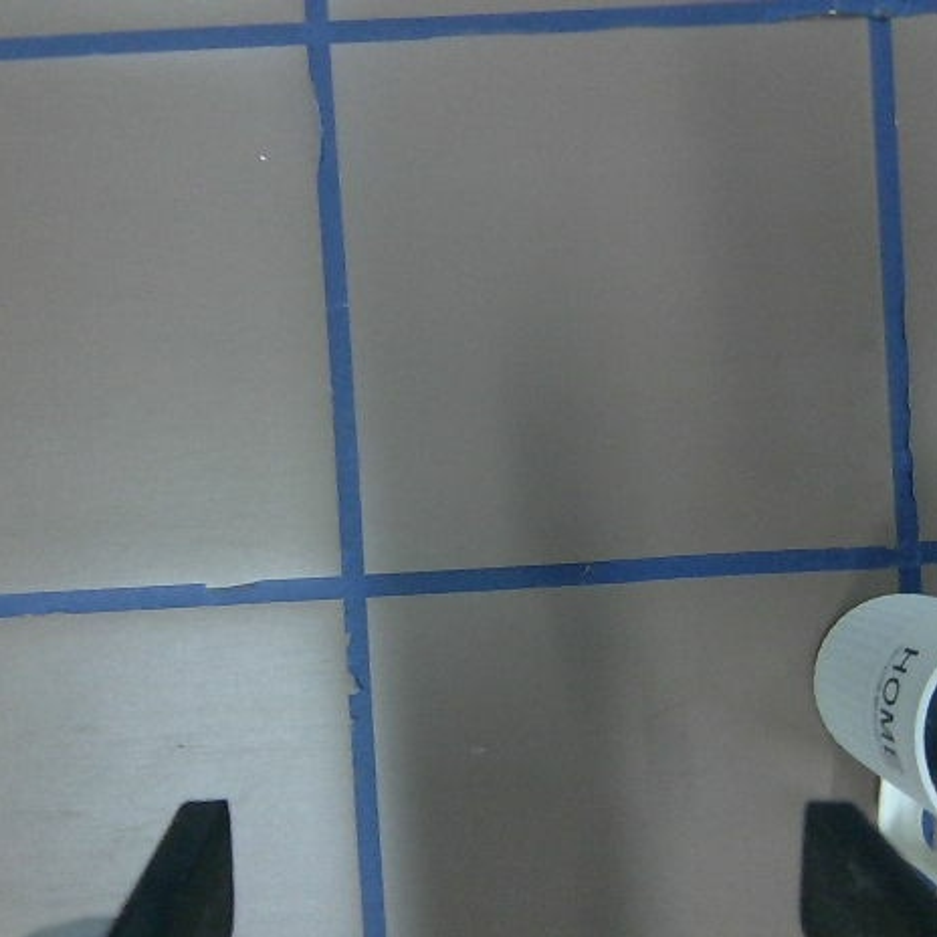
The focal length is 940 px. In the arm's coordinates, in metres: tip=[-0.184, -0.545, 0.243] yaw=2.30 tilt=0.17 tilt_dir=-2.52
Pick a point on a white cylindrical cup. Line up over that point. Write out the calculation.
White cylindrical cup: at (897, 697)
Going straight down, the gripper lands at: (463, 651)
Gap right in the picture ~ 0.149 m
Gap up in the picture ~ -0.011 m
Picture right, in the arm's axes = (cos(yaw), sin(yaw)) = (cos(2.30), sin(2.30)) = (-0.666, 0.746)
Picture up, in the arm's axes = (-sin(yaw), cos(yaw)) = (-0.746, -0.666)
Move = gap right * picture right + gap up * picture up = 0.149 * (-0.666, 0.746) + (-0.011) * (-0.746, -0.666) = (-0.091, 0.118) m
Goal = tip + move = (-0.184, -0.545) + (-0.091, 0.118) = (-0.275, -0.427) m
Length of the move = sqrt((-0.091)**2 + 0.118**2) = 0.149 m
Lined up to begin with (within 0.02 m)? 0.149 >= 0.02, so no
